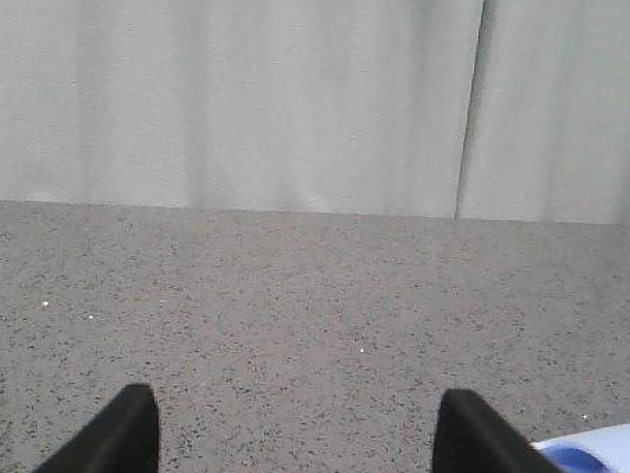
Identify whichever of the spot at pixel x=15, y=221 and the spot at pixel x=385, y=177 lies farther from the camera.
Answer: The spot at pixel x=385, y=177
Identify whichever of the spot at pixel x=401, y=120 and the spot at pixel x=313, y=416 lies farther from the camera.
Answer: The spot at pixel x=401, y=120
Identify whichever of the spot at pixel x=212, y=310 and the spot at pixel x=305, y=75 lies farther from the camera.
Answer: The spot at pixel x=305, y=75
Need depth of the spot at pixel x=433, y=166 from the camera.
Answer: 65.5 cm
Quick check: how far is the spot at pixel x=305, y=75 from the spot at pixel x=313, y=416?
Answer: 34.7 cm
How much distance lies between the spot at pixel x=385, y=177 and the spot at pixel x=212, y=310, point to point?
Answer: 26.8 cm
